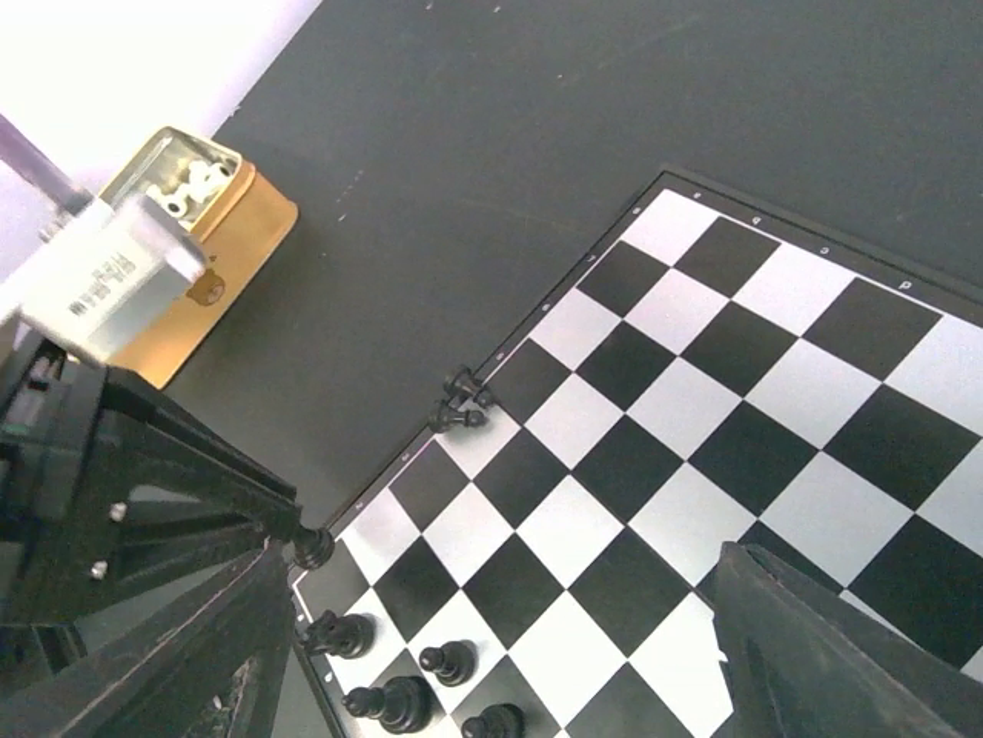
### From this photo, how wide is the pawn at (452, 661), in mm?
14

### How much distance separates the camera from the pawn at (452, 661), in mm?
218

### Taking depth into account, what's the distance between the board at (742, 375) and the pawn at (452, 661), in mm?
151

